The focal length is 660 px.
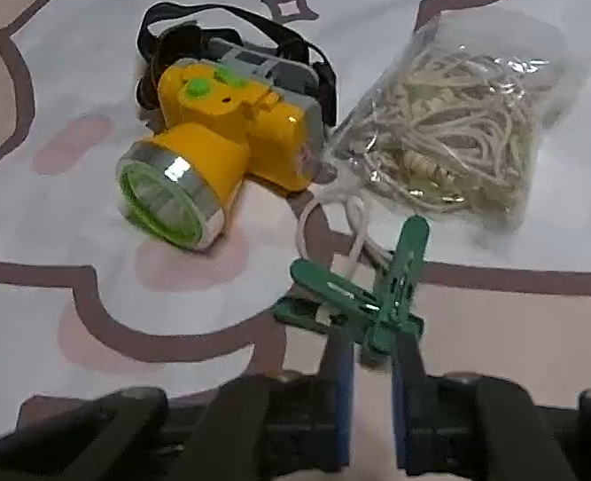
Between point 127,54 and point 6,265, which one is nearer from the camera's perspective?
point 6,265

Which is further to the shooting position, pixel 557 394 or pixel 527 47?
pixel 527 47

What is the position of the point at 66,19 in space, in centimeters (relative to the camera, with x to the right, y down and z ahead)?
(-14.6, -13.3, 37.9)

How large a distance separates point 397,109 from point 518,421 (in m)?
0.206

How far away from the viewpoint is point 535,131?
10.03 inches

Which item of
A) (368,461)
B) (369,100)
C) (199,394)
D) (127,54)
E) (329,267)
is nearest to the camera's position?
(368,461)

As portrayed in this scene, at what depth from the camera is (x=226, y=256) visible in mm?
268

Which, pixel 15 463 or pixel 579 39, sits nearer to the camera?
pixel 15 463

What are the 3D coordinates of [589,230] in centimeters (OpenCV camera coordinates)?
(12.0, -0.3, 25.2)

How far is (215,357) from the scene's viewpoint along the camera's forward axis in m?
0.241

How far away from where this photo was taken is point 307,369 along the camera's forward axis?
0.234 metres

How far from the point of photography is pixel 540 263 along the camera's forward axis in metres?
0.247

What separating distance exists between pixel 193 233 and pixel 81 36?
0.595 ft

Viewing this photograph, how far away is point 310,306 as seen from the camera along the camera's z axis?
0.812 feet

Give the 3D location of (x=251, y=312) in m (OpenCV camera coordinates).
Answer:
(-0.017, 0.028, 0.251)

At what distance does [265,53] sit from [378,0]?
0.095 meters

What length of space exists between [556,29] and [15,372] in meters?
0.300

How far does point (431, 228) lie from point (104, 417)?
0.638 feet

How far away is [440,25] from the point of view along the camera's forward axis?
0.322 meters

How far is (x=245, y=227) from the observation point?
0.904 ft

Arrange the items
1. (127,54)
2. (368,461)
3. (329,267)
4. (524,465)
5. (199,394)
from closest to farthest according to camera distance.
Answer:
1. (524,465)
2. (368,461)
3. (199,394)
4. (329,267)
5. (127,54)

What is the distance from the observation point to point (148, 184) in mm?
258

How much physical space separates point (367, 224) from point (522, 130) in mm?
75
